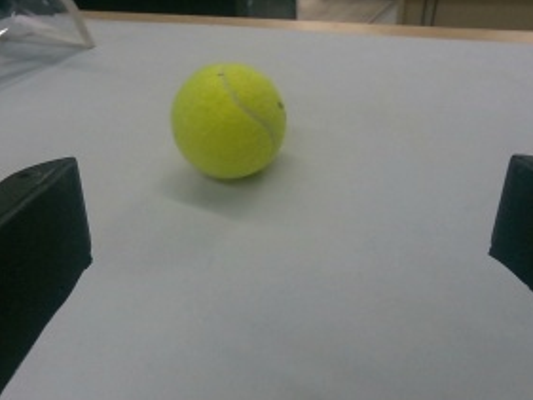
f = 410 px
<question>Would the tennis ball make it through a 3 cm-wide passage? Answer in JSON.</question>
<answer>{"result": false}</answer>
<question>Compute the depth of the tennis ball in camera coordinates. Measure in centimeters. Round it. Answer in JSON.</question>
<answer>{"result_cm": 21}</answer>
